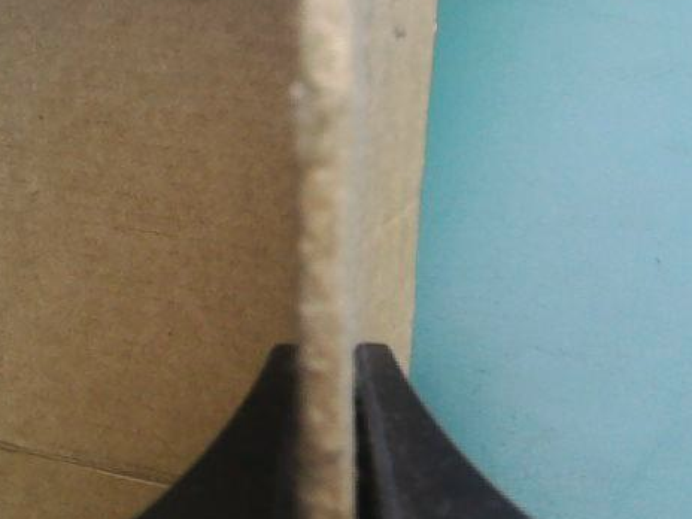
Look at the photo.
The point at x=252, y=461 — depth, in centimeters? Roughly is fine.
Estimated at 8 cm.
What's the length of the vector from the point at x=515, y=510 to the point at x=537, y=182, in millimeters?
393 mm or so.
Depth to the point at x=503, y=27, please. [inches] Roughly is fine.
Somewhere near 20 in.
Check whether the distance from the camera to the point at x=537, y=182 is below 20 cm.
No.
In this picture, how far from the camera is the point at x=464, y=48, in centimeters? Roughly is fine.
The point at x=464, y=48 sits about 50 cm away.
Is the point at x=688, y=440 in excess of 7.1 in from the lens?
Yes.
